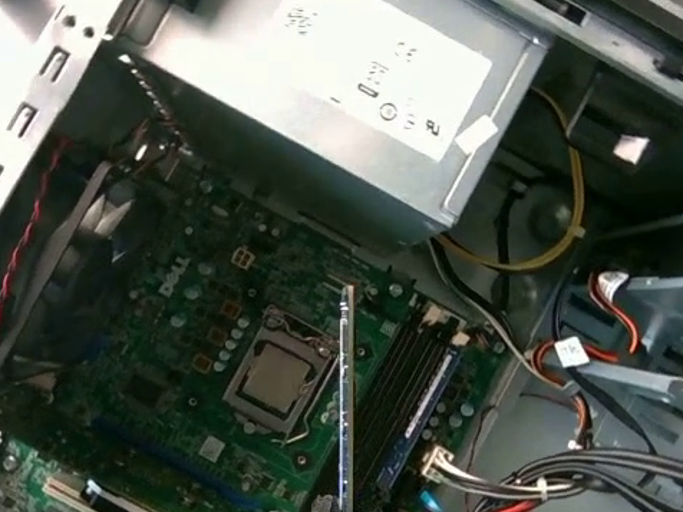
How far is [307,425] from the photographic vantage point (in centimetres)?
33.9

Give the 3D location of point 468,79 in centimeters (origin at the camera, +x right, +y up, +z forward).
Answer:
(4.7, 6.5, 21.7)

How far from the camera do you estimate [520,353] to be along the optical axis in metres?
0.346

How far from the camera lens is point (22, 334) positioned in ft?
0.650

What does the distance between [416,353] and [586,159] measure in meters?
0.146

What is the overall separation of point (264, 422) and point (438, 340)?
115 millimetres

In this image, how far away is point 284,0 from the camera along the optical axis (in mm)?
214

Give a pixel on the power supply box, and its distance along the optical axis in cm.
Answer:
(343, 76), 21.4 cm

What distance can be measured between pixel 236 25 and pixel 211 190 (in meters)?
0.149

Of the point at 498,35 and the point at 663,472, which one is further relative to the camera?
the point at 663,472

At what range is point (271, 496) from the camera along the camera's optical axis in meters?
0.335

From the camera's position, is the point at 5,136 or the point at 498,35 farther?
the point at 498,35

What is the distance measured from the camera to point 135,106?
0.844 feet

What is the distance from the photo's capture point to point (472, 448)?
349 millimetres

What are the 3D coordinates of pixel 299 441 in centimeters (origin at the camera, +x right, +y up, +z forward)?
(-2.6, -11.3, 33.9)

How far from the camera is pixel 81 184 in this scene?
0.205 metres

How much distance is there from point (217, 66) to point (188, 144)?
126 mm

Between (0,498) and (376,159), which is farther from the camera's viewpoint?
(0,498)
